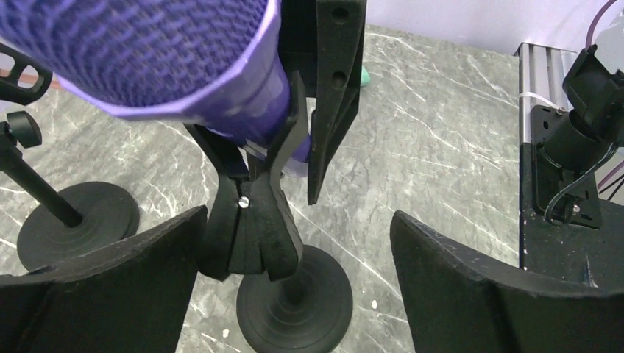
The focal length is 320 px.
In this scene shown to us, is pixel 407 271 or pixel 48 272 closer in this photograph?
pixel 48 272

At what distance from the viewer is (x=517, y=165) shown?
416mm

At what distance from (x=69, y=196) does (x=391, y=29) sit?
1.935 ft

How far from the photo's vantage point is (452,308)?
84 mm

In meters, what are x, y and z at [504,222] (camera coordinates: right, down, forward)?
(0.224, 0.051, 0.365)

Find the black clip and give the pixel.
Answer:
(250, 184)

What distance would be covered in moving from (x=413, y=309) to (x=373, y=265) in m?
0.220

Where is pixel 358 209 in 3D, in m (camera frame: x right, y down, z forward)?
(0.055, 0.037, 0.371)

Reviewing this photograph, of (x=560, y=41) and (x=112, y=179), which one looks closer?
(x=112, y=179)

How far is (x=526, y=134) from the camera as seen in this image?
44.7 cm

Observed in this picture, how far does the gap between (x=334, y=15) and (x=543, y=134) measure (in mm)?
427

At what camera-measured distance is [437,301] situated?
0.095 metres

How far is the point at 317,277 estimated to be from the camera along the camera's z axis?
0.308 metres

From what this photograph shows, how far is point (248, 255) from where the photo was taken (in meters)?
0.131

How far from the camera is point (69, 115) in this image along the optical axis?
45.3 cm

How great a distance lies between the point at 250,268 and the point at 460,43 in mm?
663

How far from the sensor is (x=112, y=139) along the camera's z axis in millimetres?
427

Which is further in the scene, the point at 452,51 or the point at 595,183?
the point at 452,51
